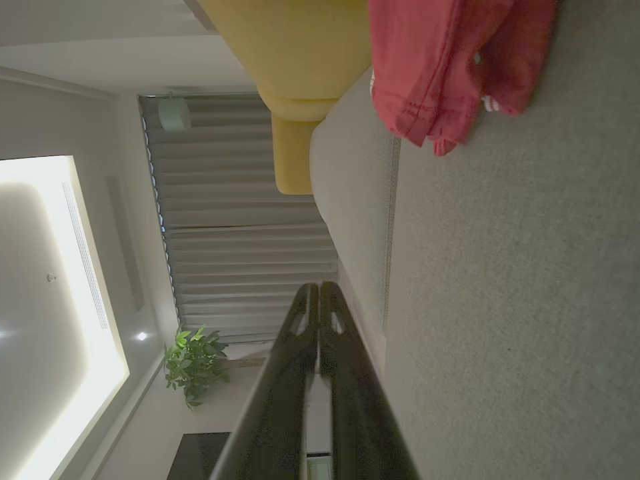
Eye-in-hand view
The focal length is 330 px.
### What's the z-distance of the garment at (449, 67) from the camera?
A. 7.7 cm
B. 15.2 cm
B. 15.2 cm

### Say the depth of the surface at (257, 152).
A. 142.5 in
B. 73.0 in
A. 142.5 in

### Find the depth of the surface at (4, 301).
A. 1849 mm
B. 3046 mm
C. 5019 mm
A. 1849 mm

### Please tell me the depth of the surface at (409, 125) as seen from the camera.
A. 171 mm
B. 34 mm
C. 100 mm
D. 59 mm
A. 171 mm

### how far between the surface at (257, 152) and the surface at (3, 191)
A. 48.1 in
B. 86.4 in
B. 86.4 in

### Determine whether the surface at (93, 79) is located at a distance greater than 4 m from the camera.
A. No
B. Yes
A. No

